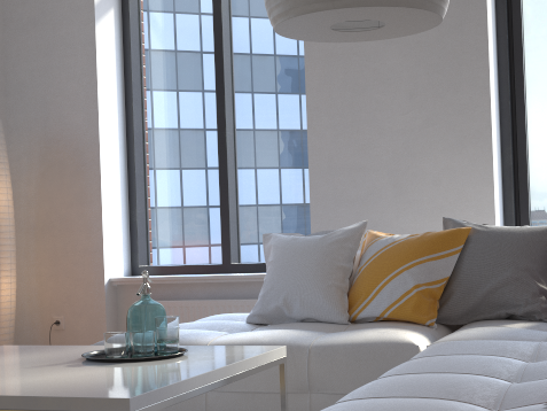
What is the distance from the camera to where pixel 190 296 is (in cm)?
601

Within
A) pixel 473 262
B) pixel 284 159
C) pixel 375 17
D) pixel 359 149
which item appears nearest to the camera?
pixel 375 17

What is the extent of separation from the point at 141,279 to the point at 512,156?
224 centimetres

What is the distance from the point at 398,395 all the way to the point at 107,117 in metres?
4.17

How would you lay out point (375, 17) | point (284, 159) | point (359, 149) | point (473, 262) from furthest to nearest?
point (284, 159)
point (359, 149)
point (473, 262)
point (375, 17)

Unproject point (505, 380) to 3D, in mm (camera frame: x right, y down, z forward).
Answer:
(599, 453, 2631)

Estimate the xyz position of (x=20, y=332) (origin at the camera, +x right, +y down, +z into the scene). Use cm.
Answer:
(-157, 78, 624)

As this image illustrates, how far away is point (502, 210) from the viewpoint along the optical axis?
5.58 meters

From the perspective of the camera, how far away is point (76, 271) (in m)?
6.11

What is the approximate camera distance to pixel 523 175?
5.64 meters

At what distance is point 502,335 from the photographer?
11.7 ft

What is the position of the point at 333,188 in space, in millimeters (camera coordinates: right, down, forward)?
(325, -90, 5576)

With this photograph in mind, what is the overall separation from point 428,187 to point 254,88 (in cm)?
141

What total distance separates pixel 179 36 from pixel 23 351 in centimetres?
339

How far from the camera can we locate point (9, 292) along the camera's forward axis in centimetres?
577

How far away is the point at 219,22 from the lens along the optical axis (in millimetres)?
6190

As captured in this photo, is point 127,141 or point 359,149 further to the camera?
point 127,141

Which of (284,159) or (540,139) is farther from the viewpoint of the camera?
(284,159)

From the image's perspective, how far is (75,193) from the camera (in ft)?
20.1

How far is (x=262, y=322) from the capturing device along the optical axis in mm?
4440

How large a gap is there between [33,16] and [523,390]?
4672 mm

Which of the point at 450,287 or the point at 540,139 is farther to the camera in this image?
the point at 540,139

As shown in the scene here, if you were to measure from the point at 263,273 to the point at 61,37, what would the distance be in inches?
74.7
